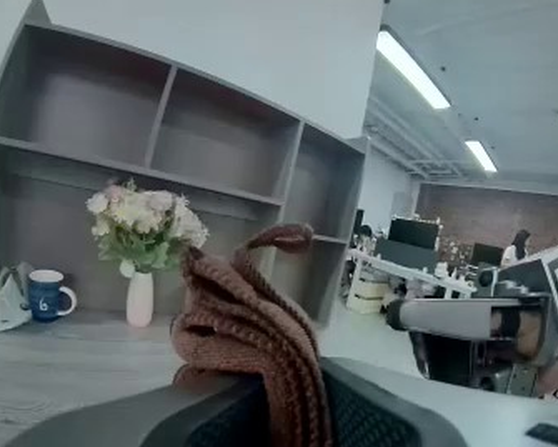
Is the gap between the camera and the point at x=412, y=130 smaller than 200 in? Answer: Yes
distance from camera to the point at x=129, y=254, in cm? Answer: That's 48 cm.
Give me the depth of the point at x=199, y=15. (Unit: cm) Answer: Around 56 cm.
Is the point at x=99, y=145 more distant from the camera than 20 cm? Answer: Yes
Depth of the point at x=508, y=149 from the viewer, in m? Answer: About 3.00 m.
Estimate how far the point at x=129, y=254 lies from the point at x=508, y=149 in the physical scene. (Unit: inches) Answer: Estimated: 190 in.
